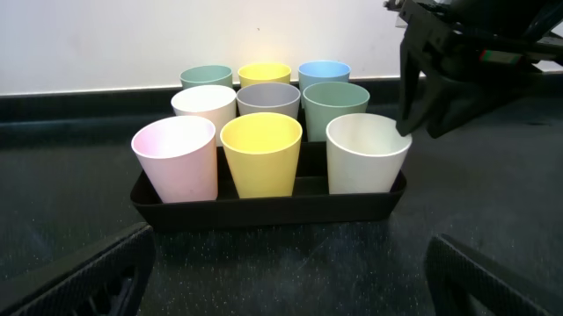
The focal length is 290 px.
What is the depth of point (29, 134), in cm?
47.8
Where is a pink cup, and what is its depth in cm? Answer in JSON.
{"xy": [172, 144], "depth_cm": 29.9}
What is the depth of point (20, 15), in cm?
44.1
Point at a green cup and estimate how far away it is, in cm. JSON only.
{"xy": [335, 99], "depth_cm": 38.3}
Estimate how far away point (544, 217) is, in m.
0.286
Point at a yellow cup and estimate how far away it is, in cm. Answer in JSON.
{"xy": [260, 135], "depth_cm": 30.2}
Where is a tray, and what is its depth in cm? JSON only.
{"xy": [313, 206], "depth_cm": 27.1}
